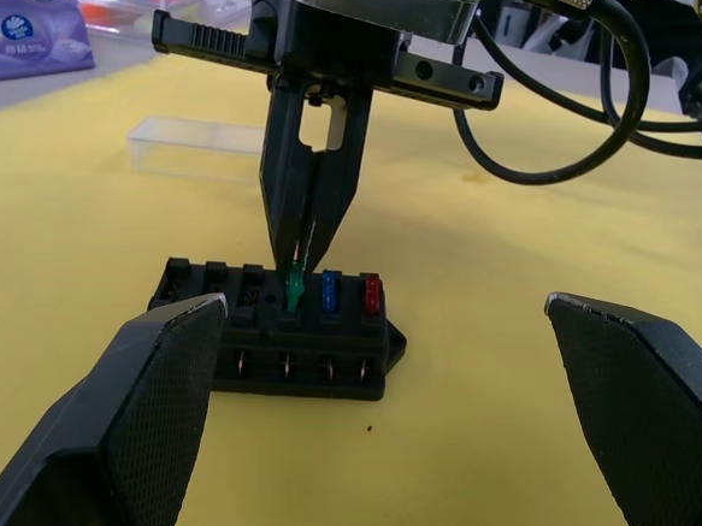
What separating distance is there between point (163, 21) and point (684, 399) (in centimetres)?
18.0

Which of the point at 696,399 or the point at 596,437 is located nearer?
the point at 696,399

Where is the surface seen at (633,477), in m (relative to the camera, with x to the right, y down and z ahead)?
(0.044, 0.034, 0.073)

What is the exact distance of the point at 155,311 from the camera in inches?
3.26

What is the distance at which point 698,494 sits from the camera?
2.38 inches

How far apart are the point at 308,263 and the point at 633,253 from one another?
0.696ft

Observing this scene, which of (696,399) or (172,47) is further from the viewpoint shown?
(172,47)

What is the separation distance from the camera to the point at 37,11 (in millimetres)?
431

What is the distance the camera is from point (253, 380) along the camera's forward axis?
7.08 inches

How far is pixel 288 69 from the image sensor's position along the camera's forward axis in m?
0.156

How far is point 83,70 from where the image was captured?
1.565 ft

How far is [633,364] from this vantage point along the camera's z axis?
0.074 m

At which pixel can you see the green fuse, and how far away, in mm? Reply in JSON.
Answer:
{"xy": [295, 285], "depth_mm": 180}

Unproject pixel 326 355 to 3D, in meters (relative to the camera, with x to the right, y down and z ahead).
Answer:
(-0.009, 0.035, 0.180)

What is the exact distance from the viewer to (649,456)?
70 mm

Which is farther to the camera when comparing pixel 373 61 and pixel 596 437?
pixel 373 61
